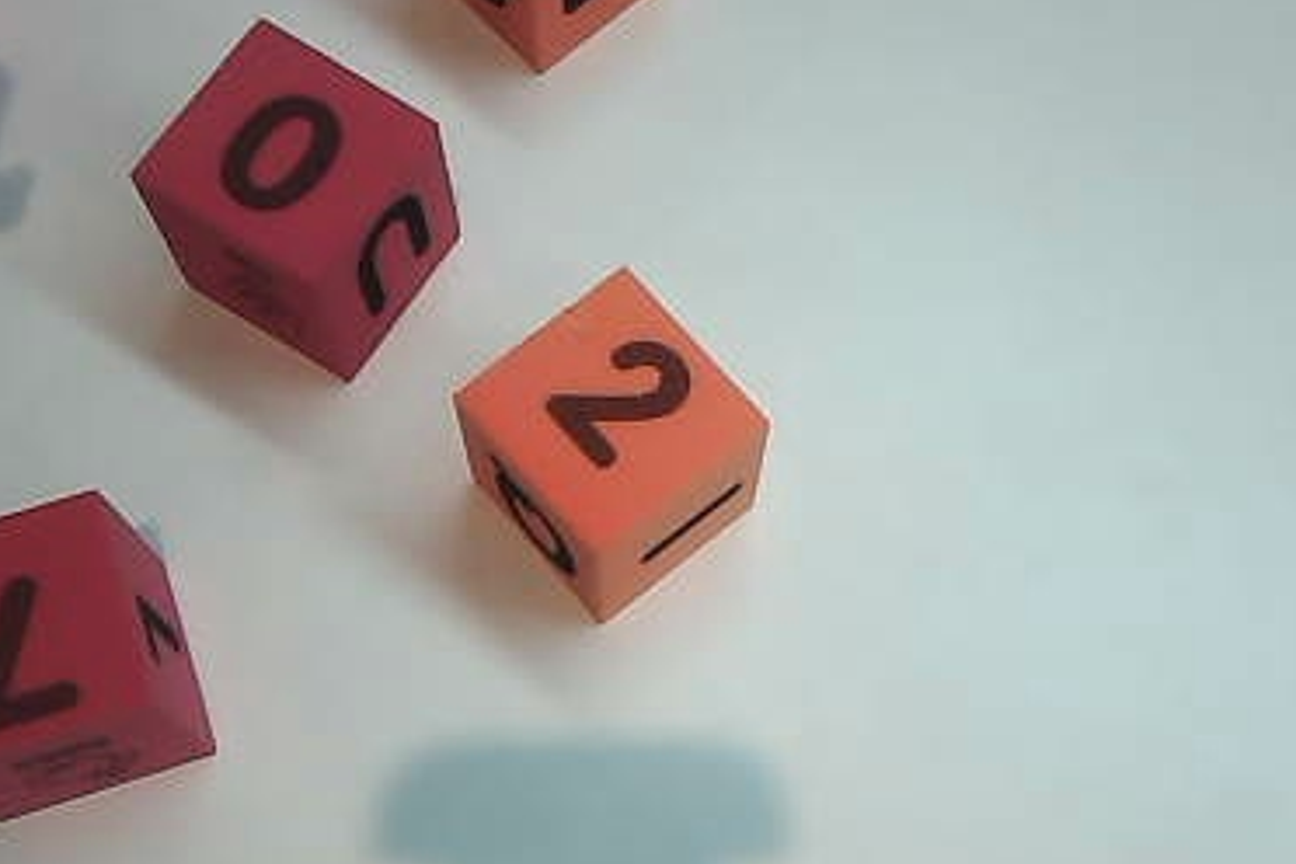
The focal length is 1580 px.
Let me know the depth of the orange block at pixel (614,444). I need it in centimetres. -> About 34.9 centimetres.
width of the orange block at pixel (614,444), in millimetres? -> I'd estimate 59 millimetres.
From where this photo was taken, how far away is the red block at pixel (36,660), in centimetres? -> Approximately 32.8 centimetres.
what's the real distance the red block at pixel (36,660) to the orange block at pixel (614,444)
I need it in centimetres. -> 12.9 centimetres or so.
